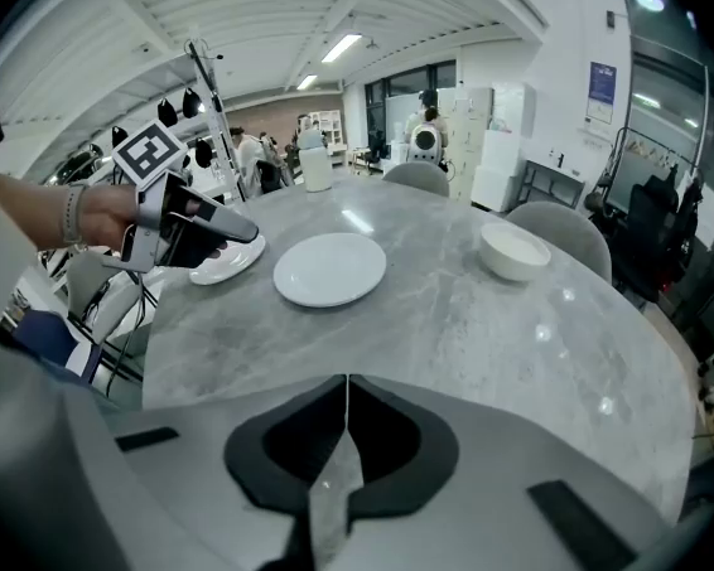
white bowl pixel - (514, 250)
